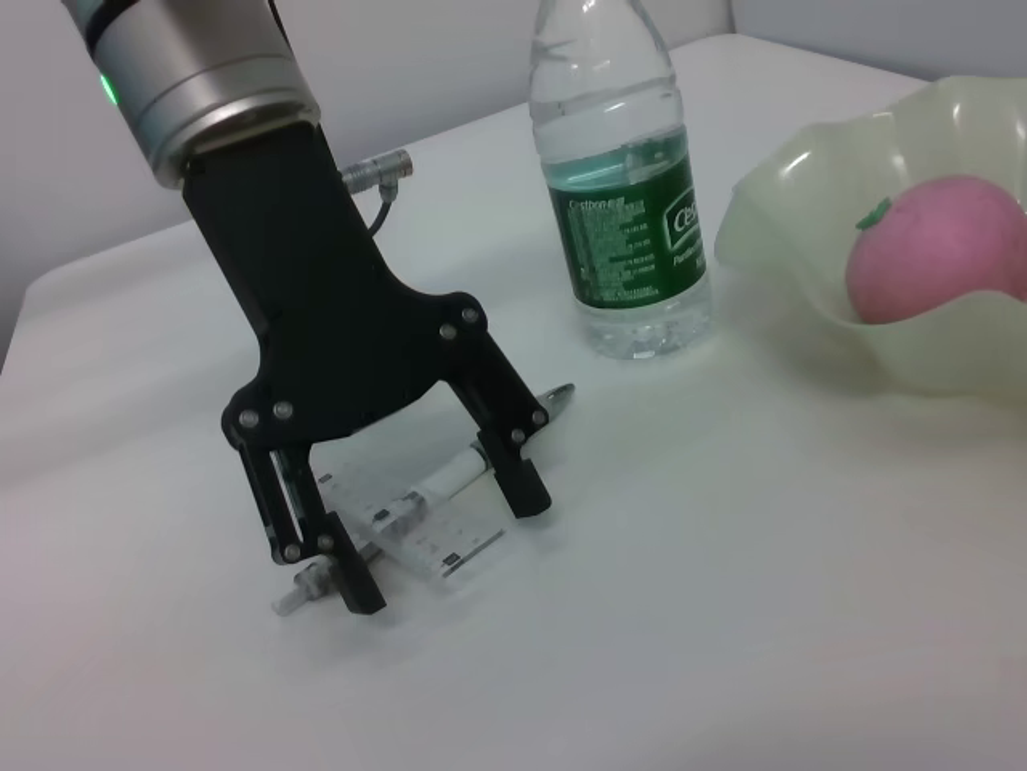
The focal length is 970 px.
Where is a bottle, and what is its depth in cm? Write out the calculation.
Location: (623, 177)
Edges: (547, 186), (690, 165)
Apparent size = sqrt((690 - 547)^2 + (186 - 165)^2) = 145 px
Actual size: about 5.8 cm
Depth = focal length * actual size / apparent size = 970 * 5.8 / 145 = 38.8 cm
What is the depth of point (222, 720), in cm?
30.8
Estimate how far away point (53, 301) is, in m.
0.677
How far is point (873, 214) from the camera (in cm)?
37.0
